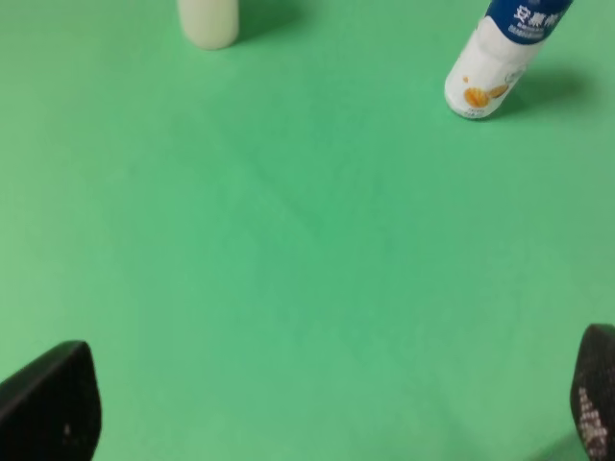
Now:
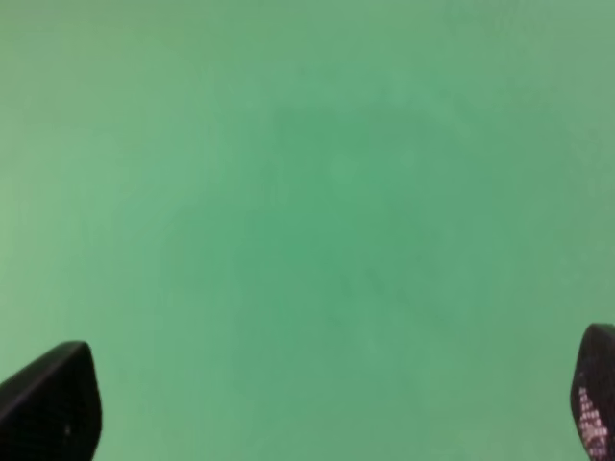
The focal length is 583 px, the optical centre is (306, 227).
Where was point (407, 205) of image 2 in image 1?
[246, 321]
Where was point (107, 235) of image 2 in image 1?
out of view
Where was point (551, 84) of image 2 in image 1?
[370, 182]
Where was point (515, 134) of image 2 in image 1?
[340, 237]
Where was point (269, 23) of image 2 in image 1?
[90, 115]
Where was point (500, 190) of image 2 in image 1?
[328, 298]
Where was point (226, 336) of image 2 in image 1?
out of view
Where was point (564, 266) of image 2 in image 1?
[384, 370]
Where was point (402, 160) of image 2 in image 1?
[239, 273]
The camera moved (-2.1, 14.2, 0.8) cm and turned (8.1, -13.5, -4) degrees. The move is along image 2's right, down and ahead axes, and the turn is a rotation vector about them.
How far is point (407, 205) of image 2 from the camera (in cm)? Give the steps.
In image 1: (246, 321)
Lens distortion: small
Without the rotation = (246, 321) rotated by (-8.1, 13.5, 4) degrees = (375, 409)
Disparity in y = 409 − 205 = 204 px
Pixels from centre = 409 − 227 = 182 px
Depth = (focal length × move down − pixels from centre × move ahead) ÷ disparity = (583 × 14.2 − 182 × 0.8) ÷ 204 = (8278.6 − 145.6) ÷ 204 = 8133 ÷ 204 = 39.9 cm
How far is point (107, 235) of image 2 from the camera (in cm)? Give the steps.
In image 1: out of view, so can't triangulate
Depth by eye ≈ 40.4 cm
